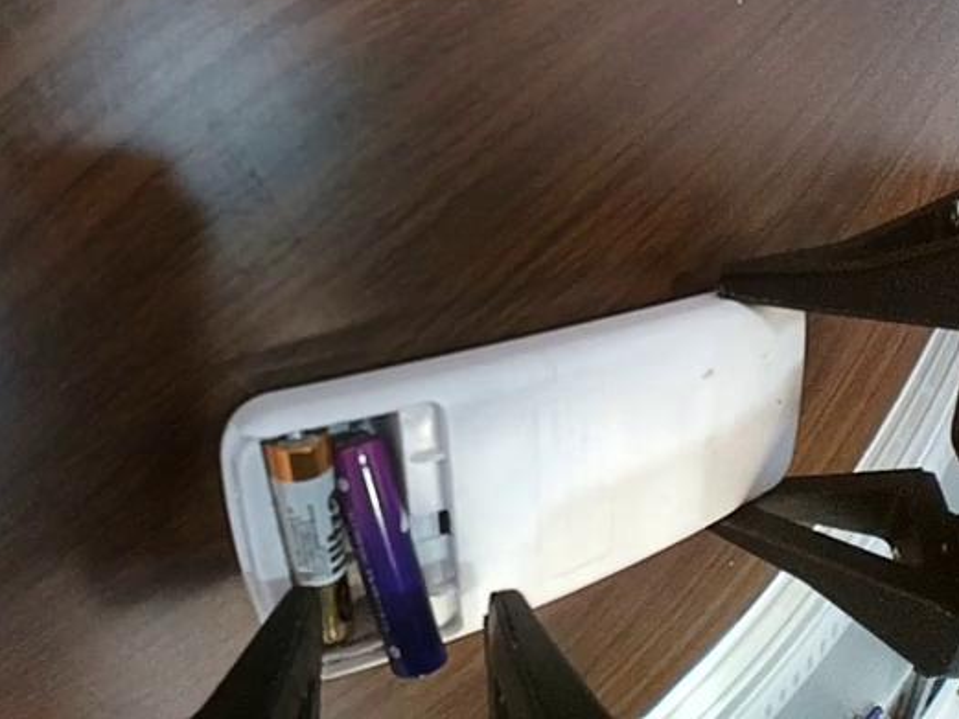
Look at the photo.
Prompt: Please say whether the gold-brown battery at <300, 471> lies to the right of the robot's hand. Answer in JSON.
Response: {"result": false}

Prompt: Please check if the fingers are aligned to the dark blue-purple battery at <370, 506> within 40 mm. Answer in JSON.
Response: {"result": true}

